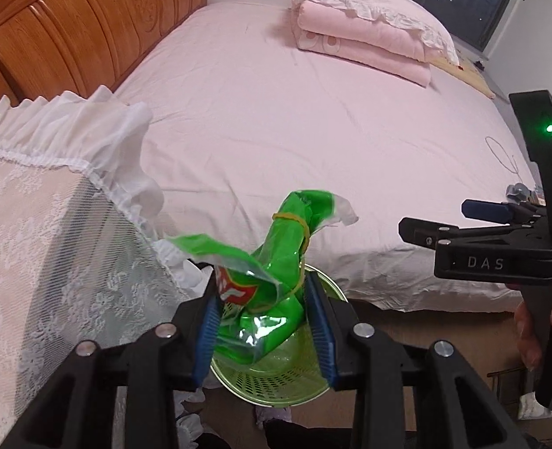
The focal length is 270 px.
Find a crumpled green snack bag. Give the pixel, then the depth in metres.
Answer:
[269,282], 0.098 metres

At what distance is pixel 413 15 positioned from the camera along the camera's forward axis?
29.48 inches

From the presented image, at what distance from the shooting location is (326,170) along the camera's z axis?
2.107 ft

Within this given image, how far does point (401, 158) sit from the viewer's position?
711 millimetres

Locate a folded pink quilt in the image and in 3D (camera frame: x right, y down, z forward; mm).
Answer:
(365,32), at (359, -737, 809)

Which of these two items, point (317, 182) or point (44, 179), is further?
point (317, 182)

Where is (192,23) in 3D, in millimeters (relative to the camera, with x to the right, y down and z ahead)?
(-394, -967, 993)

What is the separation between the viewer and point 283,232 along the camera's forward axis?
4.75 inches

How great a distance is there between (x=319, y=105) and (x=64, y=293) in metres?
0.802

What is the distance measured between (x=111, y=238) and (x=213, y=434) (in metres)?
0.814

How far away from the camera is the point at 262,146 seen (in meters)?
0.648

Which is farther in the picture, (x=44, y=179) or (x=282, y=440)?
(x=282, y=440)

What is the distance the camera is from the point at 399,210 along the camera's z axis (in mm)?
614

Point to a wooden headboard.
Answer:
(72, 19)

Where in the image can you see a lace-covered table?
(6, 260)

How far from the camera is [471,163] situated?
78.7 cm

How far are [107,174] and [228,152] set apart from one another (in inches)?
17.04

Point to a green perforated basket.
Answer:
(269, 387)

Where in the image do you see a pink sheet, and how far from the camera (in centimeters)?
(313,128), 70.9 centimeters

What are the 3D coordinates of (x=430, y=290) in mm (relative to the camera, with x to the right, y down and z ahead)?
(433, 186, 649)

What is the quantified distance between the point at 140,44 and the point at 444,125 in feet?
3.960

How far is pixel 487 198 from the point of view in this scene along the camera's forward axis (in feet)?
2.350

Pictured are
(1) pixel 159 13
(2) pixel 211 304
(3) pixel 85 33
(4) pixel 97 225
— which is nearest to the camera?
(2) pixel 211 304
